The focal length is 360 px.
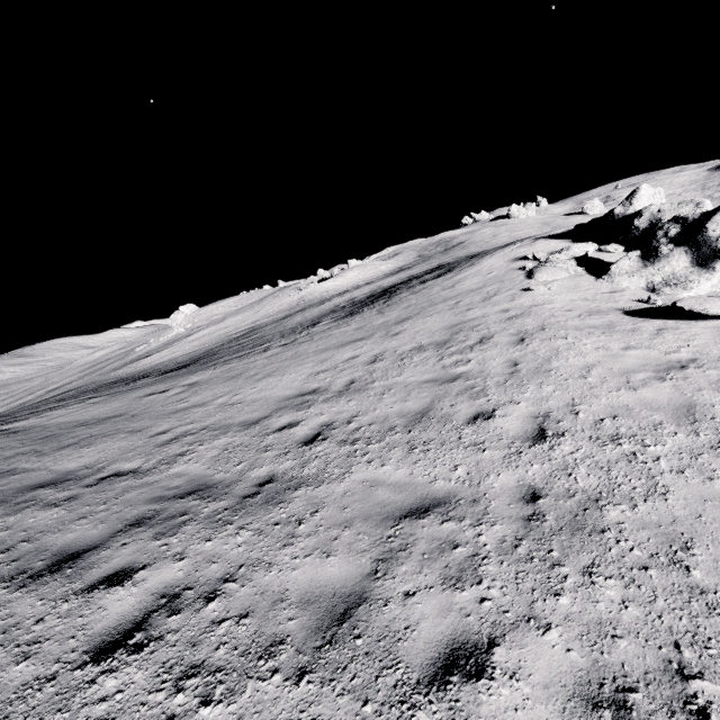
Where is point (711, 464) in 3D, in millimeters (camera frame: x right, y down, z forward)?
(4402, 1303, 4508)

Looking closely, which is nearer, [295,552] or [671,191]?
[295,552]

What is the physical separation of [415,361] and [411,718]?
25.8 ft

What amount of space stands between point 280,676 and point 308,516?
204 cm

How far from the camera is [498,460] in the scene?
535 cm

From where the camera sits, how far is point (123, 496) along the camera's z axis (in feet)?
21.8

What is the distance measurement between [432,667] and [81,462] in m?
9.57

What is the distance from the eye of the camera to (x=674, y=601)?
10.00 feet

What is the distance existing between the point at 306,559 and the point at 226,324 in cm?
4463

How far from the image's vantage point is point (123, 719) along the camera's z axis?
9.48 feet

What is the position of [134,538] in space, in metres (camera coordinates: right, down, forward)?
(-3.26, 2.58, 5.21)

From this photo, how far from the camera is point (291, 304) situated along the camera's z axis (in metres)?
43.9

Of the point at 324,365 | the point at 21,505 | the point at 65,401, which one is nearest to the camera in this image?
the point at 21,505

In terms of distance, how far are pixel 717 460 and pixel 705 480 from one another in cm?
50

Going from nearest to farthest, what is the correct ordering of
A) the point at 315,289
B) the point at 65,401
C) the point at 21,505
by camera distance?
the point at 21,505 < the point at 65,401 < the point at 315,289

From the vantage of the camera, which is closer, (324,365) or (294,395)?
(294,395)

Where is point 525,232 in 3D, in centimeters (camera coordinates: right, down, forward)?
(2079, -1599, 4509)

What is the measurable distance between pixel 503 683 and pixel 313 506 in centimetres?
308

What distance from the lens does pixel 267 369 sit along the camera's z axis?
44.7ft

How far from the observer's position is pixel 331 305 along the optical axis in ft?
104

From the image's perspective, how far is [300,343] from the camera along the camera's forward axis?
55.1 feet

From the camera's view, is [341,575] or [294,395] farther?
[294,395]

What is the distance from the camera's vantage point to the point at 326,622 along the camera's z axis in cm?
340
